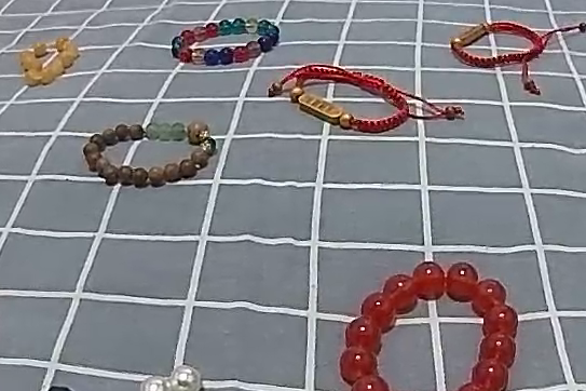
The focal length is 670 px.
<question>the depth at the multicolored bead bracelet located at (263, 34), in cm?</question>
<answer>approximately 43.4 centimeters</answer>
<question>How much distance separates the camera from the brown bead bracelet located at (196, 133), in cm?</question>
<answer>approximately 33.1 centimeters</answer>
